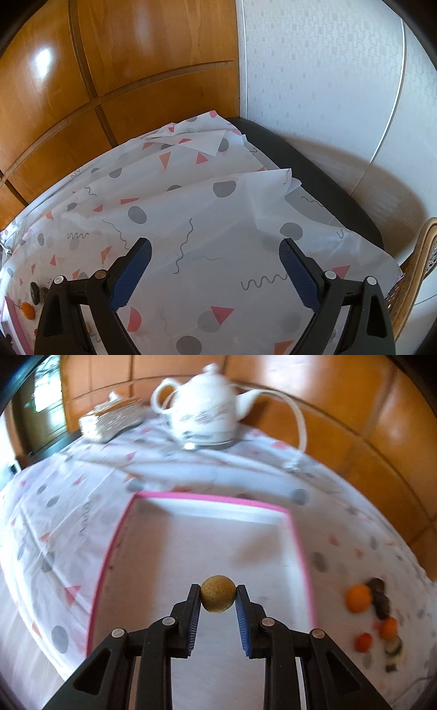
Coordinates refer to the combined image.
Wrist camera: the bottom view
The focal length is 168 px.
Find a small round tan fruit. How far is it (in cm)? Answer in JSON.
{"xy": [218, 594], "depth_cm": 10.6}
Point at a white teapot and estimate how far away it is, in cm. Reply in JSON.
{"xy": [203, 406], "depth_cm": 22.8}
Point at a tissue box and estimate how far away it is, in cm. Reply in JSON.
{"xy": [109, 421], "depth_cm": 27.7}
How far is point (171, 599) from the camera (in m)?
0.14
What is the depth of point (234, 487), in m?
0.24
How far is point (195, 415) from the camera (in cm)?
24.1
